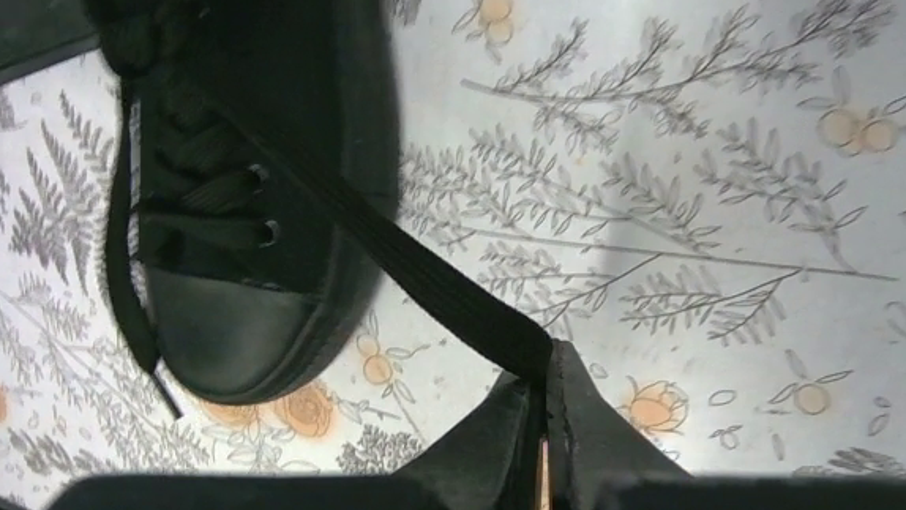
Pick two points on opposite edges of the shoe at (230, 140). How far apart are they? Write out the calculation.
Real span ≈ 9.3 cm
Opposite edges: (118, 151), (398, 126)
Apparent span = sqrt((398 - 118)^2 + (151 - 126)^2) = 281 px
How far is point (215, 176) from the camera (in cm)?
21.0
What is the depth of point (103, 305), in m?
0.306
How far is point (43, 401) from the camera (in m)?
0.340
